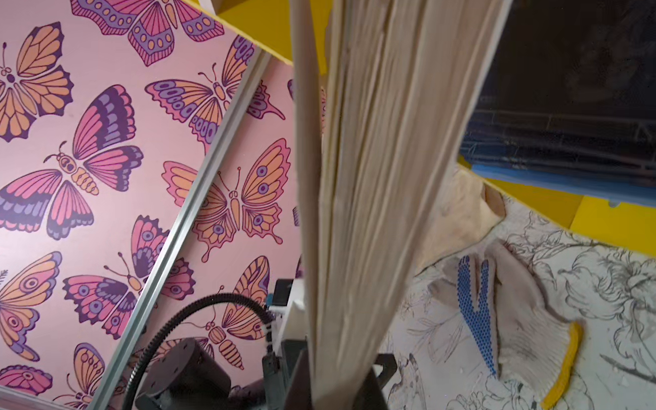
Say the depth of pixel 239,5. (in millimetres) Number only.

253

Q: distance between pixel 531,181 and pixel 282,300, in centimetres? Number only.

27.8

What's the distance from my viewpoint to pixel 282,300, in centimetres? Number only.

40.0

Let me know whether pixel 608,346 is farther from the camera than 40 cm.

No.

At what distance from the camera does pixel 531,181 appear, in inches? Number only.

9.8

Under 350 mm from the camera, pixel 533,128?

Yes.

